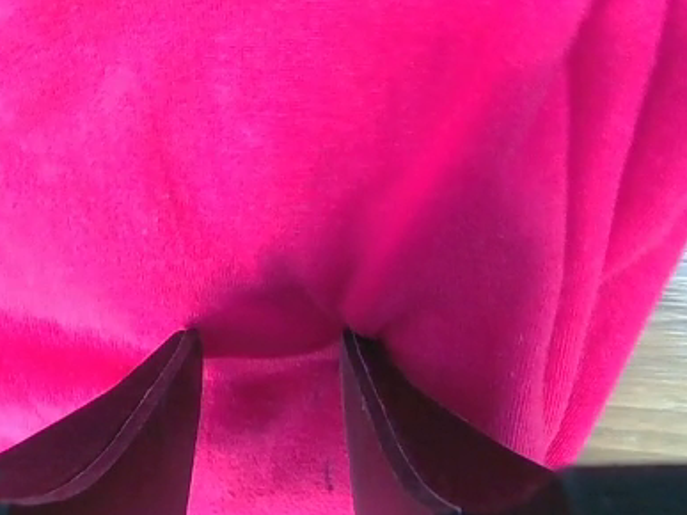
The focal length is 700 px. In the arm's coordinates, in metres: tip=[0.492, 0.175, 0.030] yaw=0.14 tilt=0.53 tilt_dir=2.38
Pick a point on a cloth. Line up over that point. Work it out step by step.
Cloth: at (82, 93)
Spot straight below the gripper: (270, 345)
Offset right in the picture ≈ -0.037 m
Offset up in the picture ≈ 0.052 m
Picture right, in the arm's axes = (cos(yaw), sin(yaw)) = (cos(0.14), sin(0.14)) = (0.990, 0.140)
Picture up, in the arm's axes = (-sin(yaw), cos(yaw)) = (-0.140, 0.990)
Move = offset right · picture right + offset up · picture up = -0.037 · (0.990, 0.140) + 0.052 · (-0.140, 0.990) = (-0.044, 0.046) m
Target = tip + move = (0.492, 0.175) + (-0.044, 0.046) = (0.448, 0.221) m
Length of the move = √((-0.044)² + 0.046²) = 0.064 m
Lined up before moving (within 0.02 m)? 0.064 ≥ 0.02, so no
